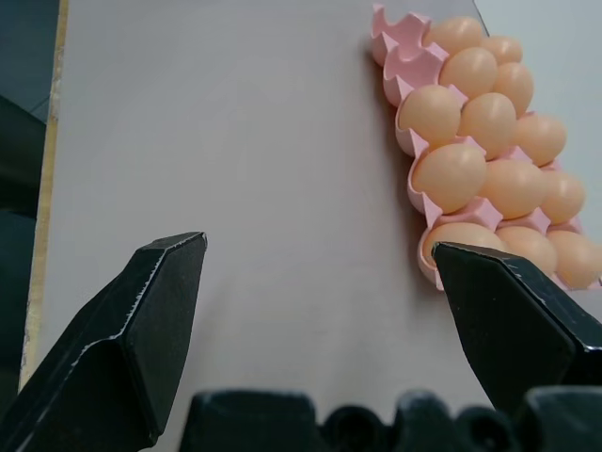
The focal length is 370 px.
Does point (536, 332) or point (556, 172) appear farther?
point (556, 172)

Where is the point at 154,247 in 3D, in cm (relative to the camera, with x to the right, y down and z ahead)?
(-2.9, 0.5, 7.7)

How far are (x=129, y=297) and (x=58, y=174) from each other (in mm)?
160

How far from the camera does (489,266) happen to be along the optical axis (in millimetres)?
76

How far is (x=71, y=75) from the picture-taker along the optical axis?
0.700 ft

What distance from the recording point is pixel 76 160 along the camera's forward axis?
7.63 inches

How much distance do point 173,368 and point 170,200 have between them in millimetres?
137

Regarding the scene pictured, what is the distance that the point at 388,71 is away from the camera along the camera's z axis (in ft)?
0.889

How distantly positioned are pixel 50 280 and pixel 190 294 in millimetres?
115

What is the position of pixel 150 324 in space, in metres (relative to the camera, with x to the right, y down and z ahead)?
(-0.026, 0.017, 0.065)

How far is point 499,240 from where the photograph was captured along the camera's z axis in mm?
211

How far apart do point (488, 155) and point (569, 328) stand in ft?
0.740

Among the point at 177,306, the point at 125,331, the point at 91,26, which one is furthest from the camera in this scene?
the point at 91,26

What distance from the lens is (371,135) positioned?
0.272 metres

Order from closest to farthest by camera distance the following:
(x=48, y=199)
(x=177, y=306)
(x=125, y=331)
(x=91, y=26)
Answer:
(x=125, y=331)
(x=177, y=306)
(x=48, y=199)
(x=91, y=26)

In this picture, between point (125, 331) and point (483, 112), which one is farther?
point (483, 112)

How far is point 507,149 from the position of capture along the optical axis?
26.4cm

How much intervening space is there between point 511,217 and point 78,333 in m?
0.250

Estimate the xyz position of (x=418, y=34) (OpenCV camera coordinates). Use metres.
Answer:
(0.098, -0.154, 0.297)

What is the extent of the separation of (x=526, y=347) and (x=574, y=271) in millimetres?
213

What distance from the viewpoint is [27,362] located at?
147mm

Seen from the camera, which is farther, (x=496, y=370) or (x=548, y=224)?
(x=548, y=224)

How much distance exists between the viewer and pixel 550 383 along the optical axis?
62 mm
